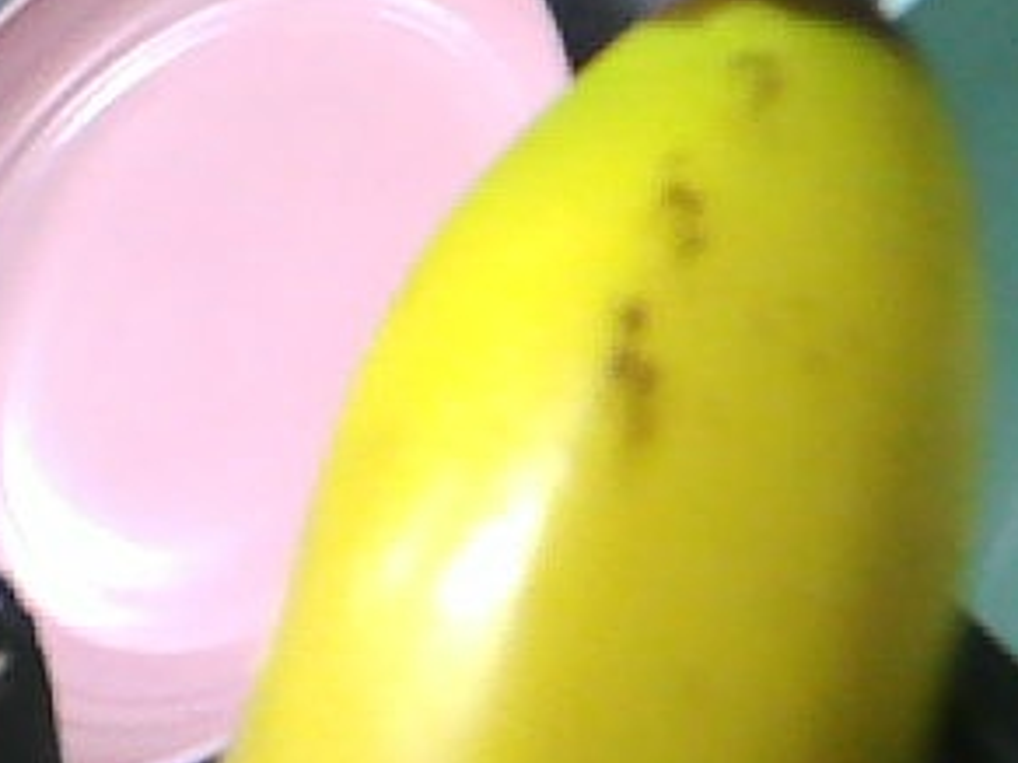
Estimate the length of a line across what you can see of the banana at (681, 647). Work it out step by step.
True span ≈ 3.4 cm
Endpoints: (319, 493), (921, 749)
Span in the image = √((921 - 319)² + (749 - 493)²) = 654 px
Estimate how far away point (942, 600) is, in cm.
8.9
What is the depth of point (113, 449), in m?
0.36
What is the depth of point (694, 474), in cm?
8.3
